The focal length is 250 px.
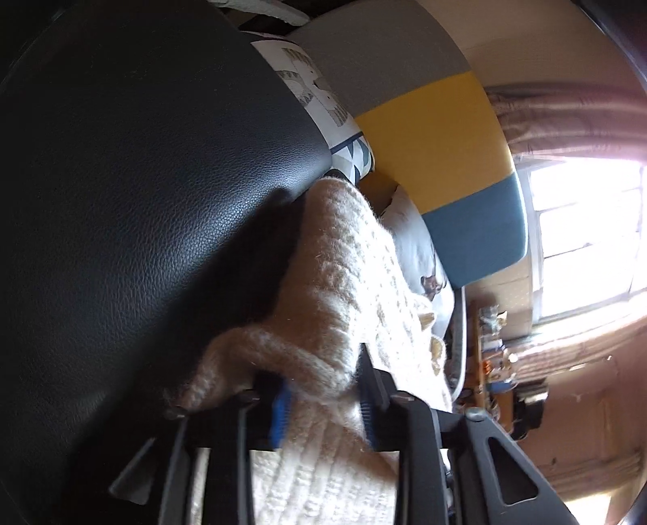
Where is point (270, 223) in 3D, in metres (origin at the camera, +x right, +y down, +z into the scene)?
(-0.035, -0.041, 0.161)

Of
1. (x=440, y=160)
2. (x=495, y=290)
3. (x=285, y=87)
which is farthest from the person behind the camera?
(x=495, y=290)

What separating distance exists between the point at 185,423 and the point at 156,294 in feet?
0.19

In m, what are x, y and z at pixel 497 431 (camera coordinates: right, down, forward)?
(0.054, 0.046, 0.053)

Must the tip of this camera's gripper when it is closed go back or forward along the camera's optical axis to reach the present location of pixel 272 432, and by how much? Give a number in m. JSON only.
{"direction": "back", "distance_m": 0.065}

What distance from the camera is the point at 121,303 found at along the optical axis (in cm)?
7.7

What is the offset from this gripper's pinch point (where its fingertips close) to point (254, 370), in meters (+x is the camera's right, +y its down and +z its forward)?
(-0.026, -0.001, -0.038)

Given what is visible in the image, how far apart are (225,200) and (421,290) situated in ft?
2.15

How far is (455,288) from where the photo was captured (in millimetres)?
927

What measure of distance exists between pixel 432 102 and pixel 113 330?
2.731 ft

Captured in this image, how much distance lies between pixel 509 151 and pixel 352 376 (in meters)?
0.94

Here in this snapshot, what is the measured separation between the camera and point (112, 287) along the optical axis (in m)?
0.07

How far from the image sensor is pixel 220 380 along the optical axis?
87 mm

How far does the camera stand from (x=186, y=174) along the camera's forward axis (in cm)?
11.1

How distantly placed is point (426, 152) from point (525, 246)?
58.9 centimetres

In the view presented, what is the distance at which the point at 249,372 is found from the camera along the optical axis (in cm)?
9.2

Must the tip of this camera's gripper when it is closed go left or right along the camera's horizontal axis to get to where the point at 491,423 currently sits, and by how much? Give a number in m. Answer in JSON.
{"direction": "right", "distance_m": 0.055}

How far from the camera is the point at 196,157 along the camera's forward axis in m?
0.12

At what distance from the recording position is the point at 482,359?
43.43 inches

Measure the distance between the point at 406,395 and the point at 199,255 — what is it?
0.11m

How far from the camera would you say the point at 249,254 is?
0.14m

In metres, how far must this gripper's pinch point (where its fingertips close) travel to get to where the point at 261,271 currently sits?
0.06

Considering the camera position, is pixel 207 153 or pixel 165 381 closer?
pixel 165 381

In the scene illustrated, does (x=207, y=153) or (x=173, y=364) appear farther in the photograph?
(x=207, y=153)

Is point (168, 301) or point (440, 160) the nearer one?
point (168, 301)

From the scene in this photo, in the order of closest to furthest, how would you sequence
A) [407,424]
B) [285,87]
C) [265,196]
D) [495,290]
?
[407,424] → [265,196] → [285,87] → [495,290]

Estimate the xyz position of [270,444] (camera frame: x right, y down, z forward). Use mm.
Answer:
(-16, 49, 64)
